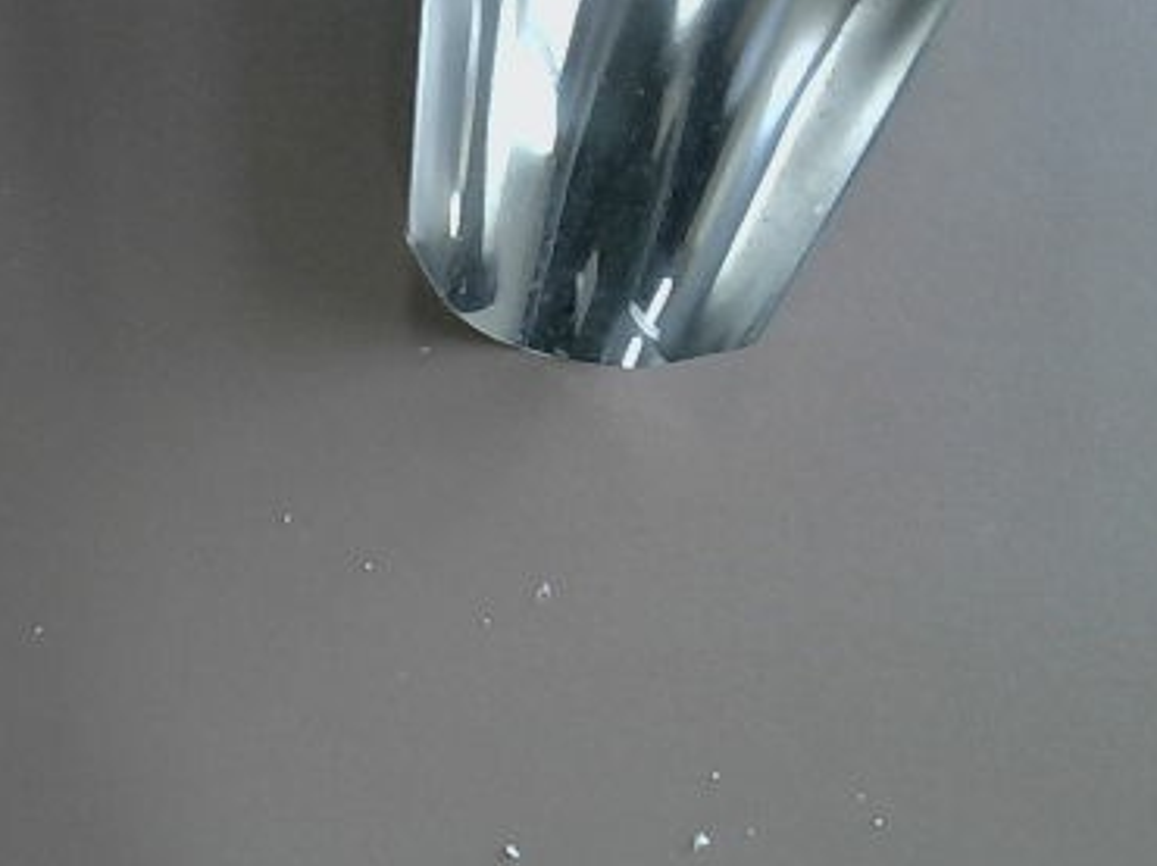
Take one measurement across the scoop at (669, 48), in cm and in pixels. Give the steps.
Real size ≈ 8.8 cm
Edge pixels: (420, 33), (913, 63)
Apparent size = √((913 − 420)² + (63 − 33)²) = 494 px
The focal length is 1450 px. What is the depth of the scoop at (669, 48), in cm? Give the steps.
Distance from the camera = focal length × real size ÷ apparent size = 1450 × 8.8 ÷ 494 = 25.8 cm
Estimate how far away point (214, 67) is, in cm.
27.9
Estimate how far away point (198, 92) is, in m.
0.28
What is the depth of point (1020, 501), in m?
0.30
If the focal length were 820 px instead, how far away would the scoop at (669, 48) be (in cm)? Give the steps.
Distance from the camera = focal length × real size ÷ apparent size = 820 × 8.8 ÷ 494 = 14.6 cm
